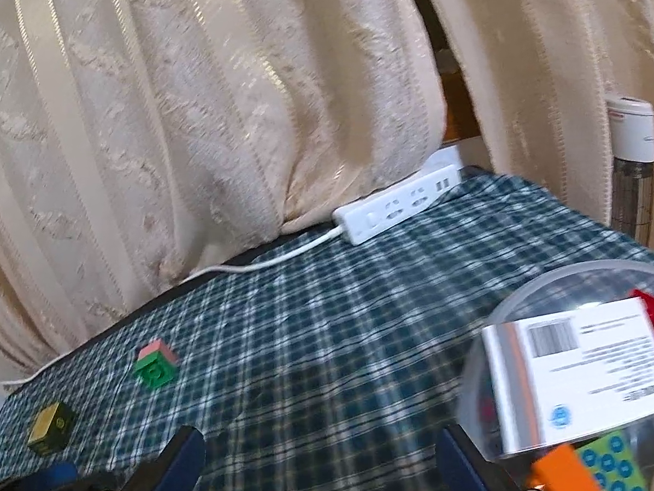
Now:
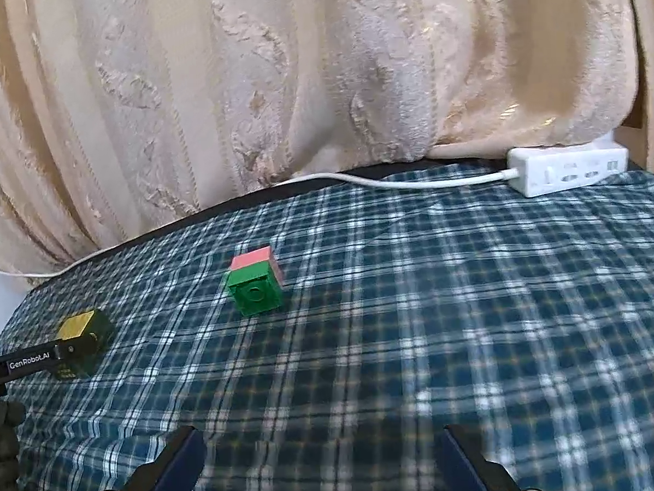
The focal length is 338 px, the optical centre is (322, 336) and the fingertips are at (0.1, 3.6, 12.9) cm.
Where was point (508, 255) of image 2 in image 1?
[321, 303]
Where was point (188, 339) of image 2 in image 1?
[120, 411]
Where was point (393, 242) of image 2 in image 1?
[245, 315]
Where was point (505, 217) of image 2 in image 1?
[330, 270]
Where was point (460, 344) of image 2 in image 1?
[270, 379]
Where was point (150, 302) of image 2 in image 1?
[98, 391]
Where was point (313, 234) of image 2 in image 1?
[198, 321]
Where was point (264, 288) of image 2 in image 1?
[159, 368]
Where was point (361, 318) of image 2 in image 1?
[216, 375]
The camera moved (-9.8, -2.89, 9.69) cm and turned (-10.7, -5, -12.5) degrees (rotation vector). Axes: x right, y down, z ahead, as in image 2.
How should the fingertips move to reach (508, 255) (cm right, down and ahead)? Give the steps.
Same point in image 1: (321, 303)
Lens distortion: too large to triangulate
Estimated depth ≈ 21.8 cm
Right of the camera ≈ 13.8 cm
Down from the camera ≈ -6.0 cm
From the fingertips = (right, down, depth) - fingertips = (13.8, -6.0, 21.8) - (0.1, 3.6, 12.9) = (13.7, -9.6, 8.9) cm
Would closing now pinch that exact spot? no
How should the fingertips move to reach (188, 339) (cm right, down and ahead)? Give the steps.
Same point in image 1: (120, 411)
Lens distortion: too large to triangulate
Estimated depth ≈ 25.2 cm
Right of the camera ≈ -10.6 cm
Down from the camera ≈ 0.2 cm
From the fingertips = (right, down, depth) - fingertips = (-10.6, 0.2, 25.2) - (0.1, 3.6, 12.9) = (-10.7, -3.4, 12.3) cm
Would closing now pinch that exact spot? no
